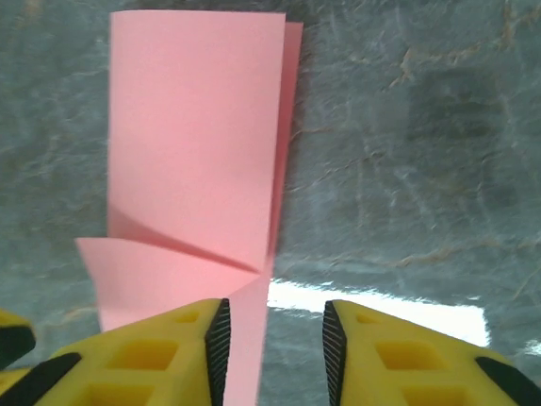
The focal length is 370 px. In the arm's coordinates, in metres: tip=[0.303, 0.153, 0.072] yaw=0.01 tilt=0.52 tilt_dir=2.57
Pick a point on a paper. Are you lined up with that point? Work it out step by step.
Paper: at (203, 80)
Spot straight below the gripper: (342, 242)
Gap right in the image ≈ -0.062 m
Gap up in the image ≈ 0.065 m
Image right, in the arm's axes = (cos(yaw), sin(yaw)) = (cos(0.01), sin(0.01)) = (1.000, 0.010)
Image up, in the arm's axes = (-sin(yaw), cos(yaw)) = (-0.010, 1.000)
Move = gap right × image right + gap up × image up = -0.062 × (1.000, 0.010) + 0.065 × (-0.010, 1.000) = (-0.063, 0.064) m
Target = tip + move = (0.303, 0.153) + (-0.063, 0.064) = (0.240, 0.217) m
Distance to move = √((-0.063)² + 0.064²) = 0.090 m
Lined up (within 0.02 m)? 0.090 ≥ 0.02, so no
